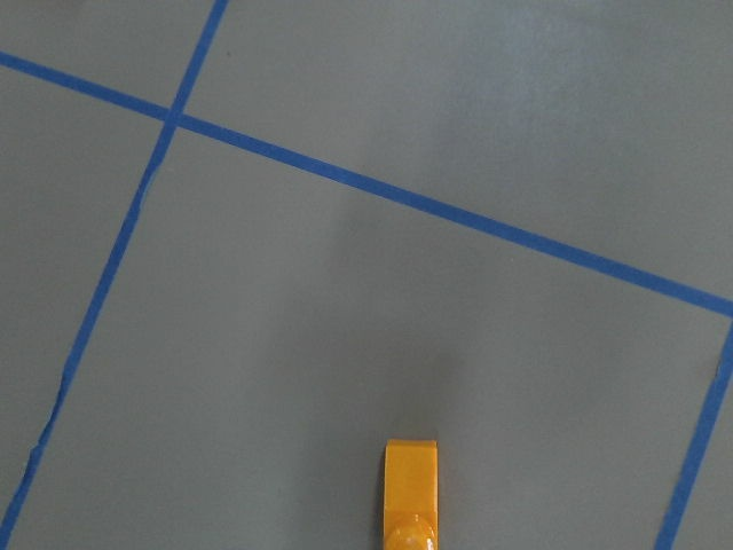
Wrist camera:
What is the depth value of the surface at (574, 18)? -> Close to 0.358 metres.
How far away from the viewer does the surface at (446, 336) sit? -> It's roughly 0.349 metres from the lens.
Depth to the surface at (575, 353), please. -> It's about 0.339 metres away.
In three-dimensional space, how far apart are the surface at (148, 62) and the surface at (203, 60)? -> Close to 0.042 metres.
What's the range from the camera to the surface at (148, 62)? -> Its depth is about 0.387 metres.
In this photo, does the surface at (203, 60) lie less than 0.2 metres from the point the shot was taken from? -> no
At what distance from the camera does the surface at (179, 94) appear? -> About 0.383 metres from the camera.
Estimate the distance between the camera and the surface at (712, 130). -> Looks like 0.342 metres.
